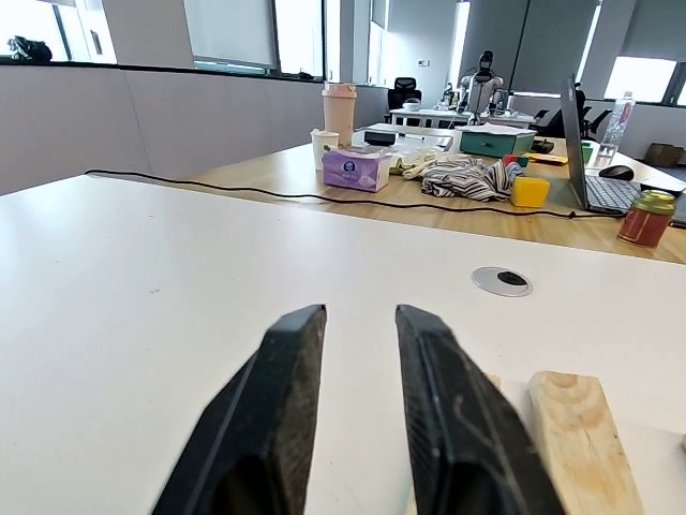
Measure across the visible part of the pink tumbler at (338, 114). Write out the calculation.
True size ≈ 8.0 cm
Endpoints: (324, 113), (352, 115)
Apparent size = √((352 - 324)² + (115 - 113)²) = 28 px
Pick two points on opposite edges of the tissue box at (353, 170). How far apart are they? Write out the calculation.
True size ≈ 13.8 cm
Endpoints: (324, 167), (388, 174)
Apparent size = √((388 - 324)² + (174 - 167)²) = 64 px
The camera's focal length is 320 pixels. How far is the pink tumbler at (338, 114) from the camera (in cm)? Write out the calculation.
Depth = focal length × true size / apparent size = 320 × 8.0 / 28 = 91.4 cm
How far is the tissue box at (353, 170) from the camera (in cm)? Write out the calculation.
Depth = focal length × true size / apparent size = 320 × 13.8 / 64 = 69.0 cm
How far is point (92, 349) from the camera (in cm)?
23.2
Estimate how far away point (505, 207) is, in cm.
59.7
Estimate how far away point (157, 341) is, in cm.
24.2
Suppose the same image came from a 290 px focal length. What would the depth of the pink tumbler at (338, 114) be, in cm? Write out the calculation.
Depth = focal length × true size / apparent size = 290 × 8.0 / 28 = 82.9 cm
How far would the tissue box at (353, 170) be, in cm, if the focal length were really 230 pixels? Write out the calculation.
Depth = focal length × true size / apparent size = 230 × 13.8 / 64 = 49.6 cm
